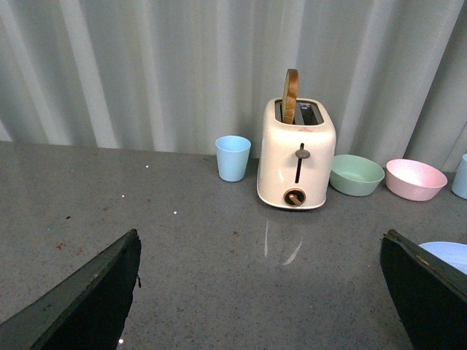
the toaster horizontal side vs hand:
right
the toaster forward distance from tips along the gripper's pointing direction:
37 cm
